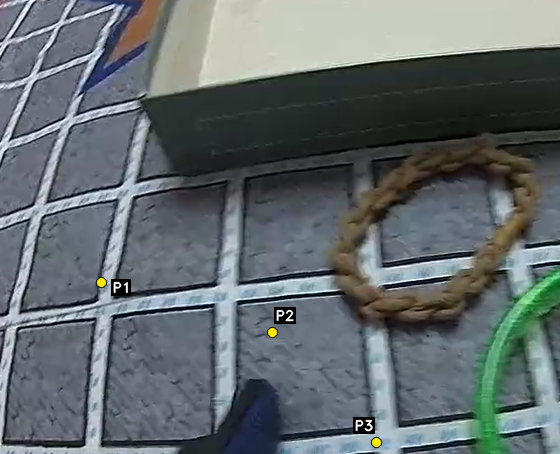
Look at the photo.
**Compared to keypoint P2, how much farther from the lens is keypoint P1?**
Around 0.9 inches deeper.

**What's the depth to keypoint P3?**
Keypoint P3 sits about 4.6 inches away.

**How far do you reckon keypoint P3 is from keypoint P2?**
Looks like 1.5 inches.

